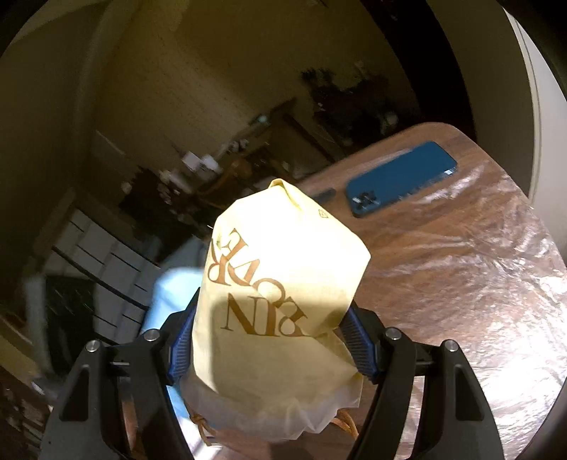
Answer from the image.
3D dist the spot at pixel column 239, row 131 to the spot at pixel column 436, row 153:
1.89 m
less depth (the spot at pixel column 305, row 252 vs the spot at pixel column 136, row 313):
the spot at pixel column 305, row 252
measured depth of the spot at pixel column 239, row 131:
1.79 m
the spot at pixel column 129, row 267 / the spot at pixel column 305, row 252 distance:
3.42 m
